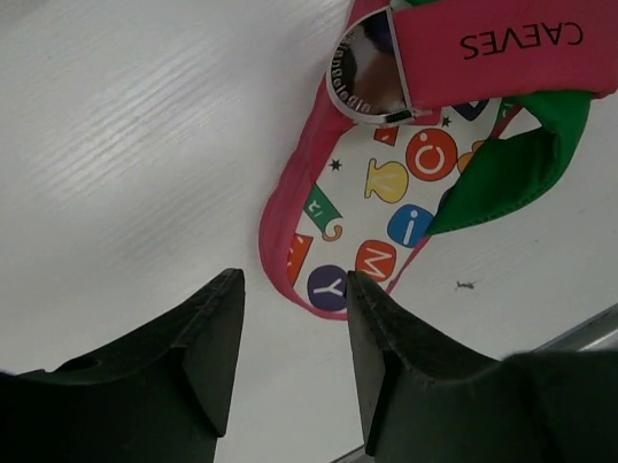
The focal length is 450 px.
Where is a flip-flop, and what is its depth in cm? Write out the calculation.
Position in the image: (455, 24)
Edge pixels: (329, 68), (565, 168)
Size in pixels = √((565 − 329)² + (168 − 68)²) = 256 px
Actual size ≈ 10.7 cm
Depth = focal length × actual size / size in pixels = 450 × 10.7 / 256 = 18.8 cm
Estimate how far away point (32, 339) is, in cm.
26.9
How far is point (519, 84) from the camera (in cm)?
17.1
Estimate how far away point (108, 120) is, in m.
0.24
